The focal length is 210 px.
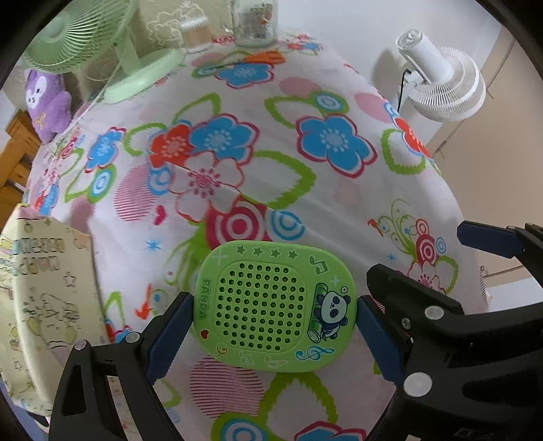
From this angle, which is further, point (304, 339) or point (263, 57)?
point (263, 57)

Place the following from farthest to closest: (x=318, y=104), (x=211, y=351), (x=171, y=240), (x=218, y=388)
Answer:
1. (x=318, y=104)
2. (x=171, y=240)
3. (x=218, y=388)
4. (x=211, y=351)

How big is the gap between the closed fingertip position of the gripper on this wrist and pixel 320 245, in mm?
50

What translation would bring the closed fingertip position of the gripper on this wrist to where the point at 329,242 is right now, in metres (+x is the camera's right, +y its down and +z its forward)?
(0.042, -0.031, 0.022)

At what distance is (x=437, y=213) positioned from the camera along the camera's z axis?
162mm

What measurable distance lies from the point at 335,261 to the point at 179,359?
5.22 inches

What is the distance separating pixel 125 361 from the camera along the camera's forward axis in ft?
0.173

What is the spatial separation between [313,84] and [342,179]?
0.156m

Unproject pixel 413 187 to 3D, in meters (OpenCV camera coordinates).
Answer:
(0.139, -0.049, 0.169)

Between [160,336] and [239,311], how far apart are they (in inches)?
1.78

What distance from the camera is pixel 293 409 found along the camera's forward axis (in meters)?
0.114

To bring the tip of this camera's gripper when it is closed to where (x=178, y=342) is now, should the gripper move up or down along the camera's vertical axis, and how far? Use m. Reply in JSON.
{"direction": "down", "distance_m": 0.018}

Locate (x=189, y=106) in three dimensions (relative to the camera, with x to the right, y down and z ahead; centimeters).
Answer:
(-10.2, -15.9, 20.3)

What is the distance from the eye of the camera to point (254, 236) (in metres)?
0.154

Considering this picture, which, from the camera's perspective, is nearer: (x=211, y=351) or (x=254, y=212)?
(x=211, y=351)

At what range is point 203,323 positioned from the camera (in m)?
0.104

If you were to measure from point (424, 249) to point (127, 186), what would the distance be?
292 mm

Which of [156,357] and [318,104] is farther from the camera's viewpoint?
[318,104]

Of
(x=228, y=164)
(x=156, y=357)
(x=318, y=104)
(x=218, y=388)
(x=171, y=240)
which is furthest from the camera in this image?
(x=318, y=104)

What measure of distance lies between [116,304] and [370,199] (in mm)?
239

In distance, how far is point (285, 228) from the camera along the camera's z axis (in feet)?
0.512

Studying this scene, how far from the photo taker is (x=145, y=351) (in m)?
0.061

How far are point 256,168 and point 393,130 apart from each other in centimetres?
17.2

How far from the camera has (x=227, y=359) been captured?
9.9cm

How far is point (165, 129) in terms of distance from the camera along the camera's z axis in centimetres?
19.2

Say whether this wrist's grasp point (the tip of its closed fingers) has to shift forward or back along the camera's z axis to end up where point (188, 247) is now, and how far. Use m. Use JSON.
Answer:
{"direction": "forward", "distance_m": 0.021}

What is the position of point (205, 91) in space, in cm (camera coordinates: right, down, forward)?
(-8.8, -18.8, 21.1)
